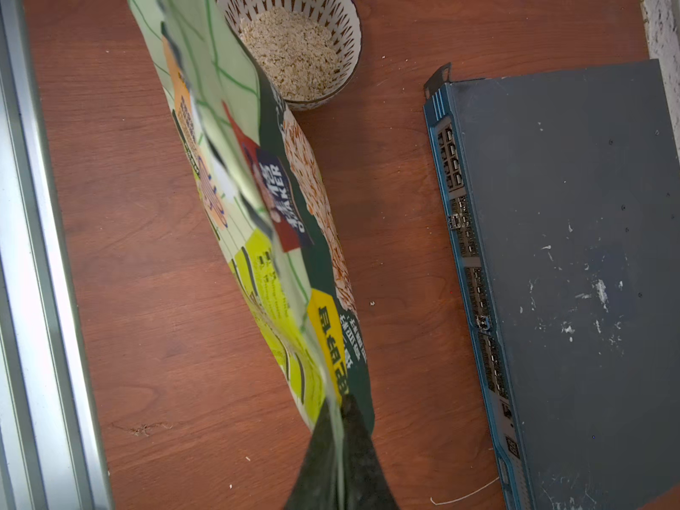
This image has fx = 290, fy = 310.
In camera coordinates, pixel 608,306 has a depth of 12.0 inches.
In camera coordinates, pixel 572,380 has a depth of 11.5 inches.
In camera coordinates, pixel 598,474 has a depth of 11.6 inches.
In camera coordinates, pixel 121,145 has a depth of 9.7 inches.
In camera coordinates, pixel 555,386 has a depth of 11.3 inches.
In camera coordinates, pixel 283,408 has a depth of 10.7 inches.
